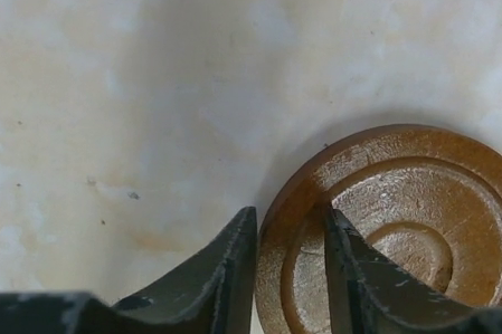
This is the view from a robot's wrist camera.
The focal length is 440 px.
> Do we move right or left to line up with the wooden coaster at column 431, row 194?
Right.
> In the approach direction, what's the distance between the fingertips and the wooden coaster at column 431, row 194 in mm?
11 mm.
